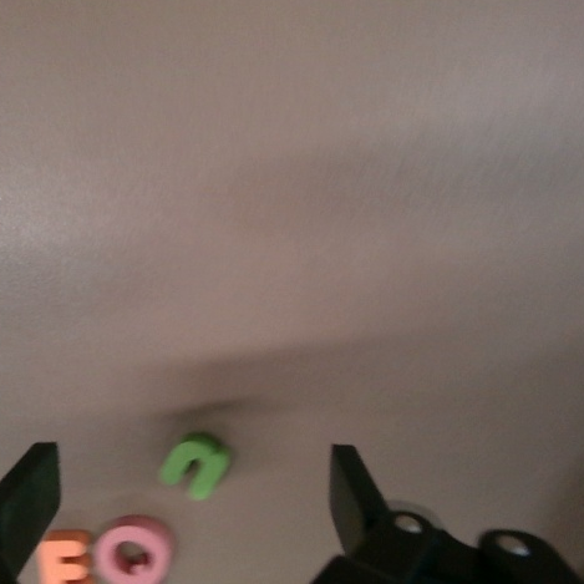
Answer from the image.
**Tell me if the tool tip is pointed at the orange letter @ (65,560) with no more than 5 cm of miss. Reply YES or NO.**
NO

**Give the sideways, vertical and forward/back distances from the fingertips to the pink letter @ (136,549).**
3.1 cm to the left, 6.4 cm down, 5.4 cm forward

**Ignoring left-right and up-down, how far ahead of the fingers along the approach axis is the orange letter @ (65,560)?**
5.0 cm

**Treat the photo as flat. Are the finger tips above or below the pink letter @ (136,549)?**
above

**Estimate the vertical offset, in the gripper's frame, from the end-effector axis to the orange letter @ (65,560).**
6.7 cm down

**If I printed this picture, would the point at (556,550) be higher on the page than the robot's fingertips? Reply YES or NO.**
NO

